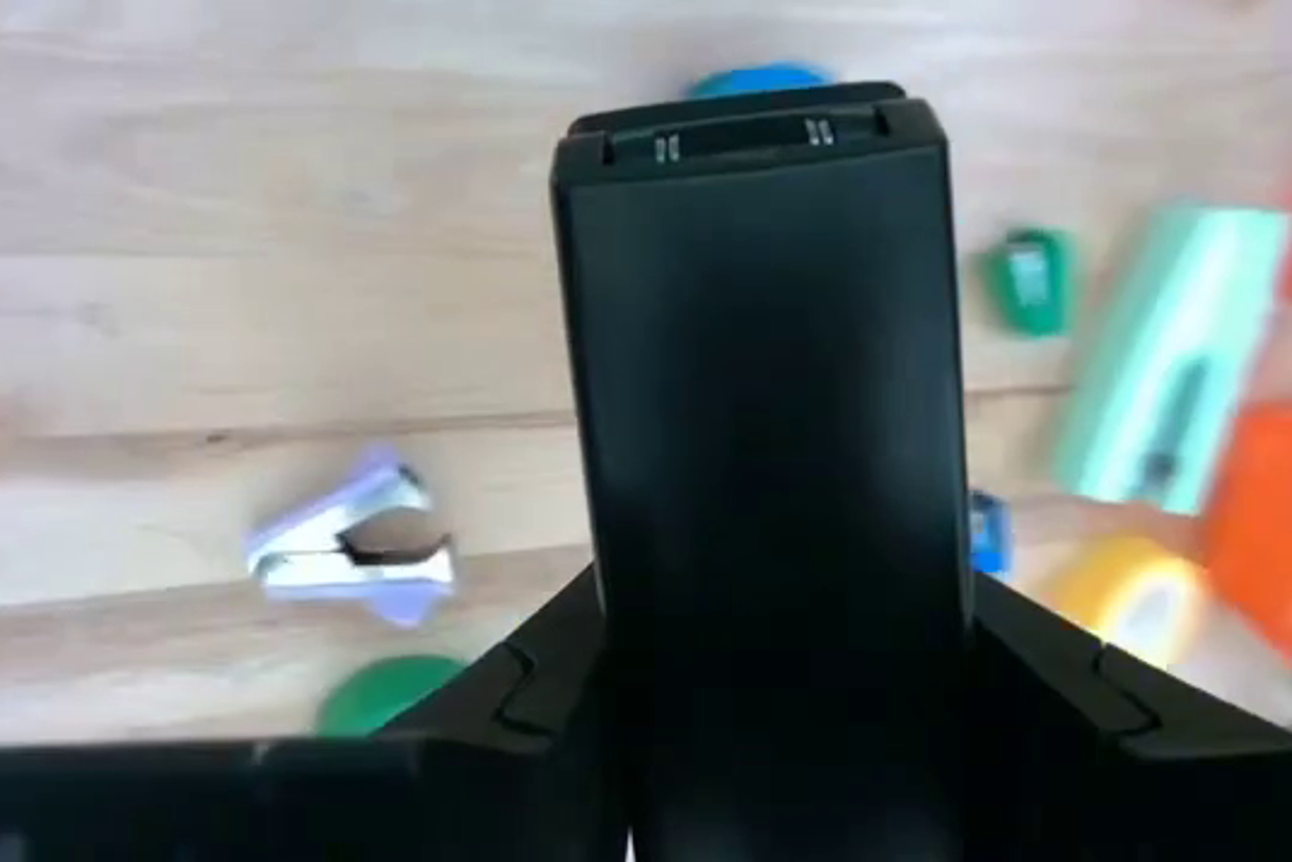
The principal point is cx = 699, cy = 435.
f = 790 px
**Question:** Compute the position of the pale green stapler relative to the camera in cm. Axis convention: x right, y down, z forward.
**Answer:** (18.3, -2.3, 30.7)

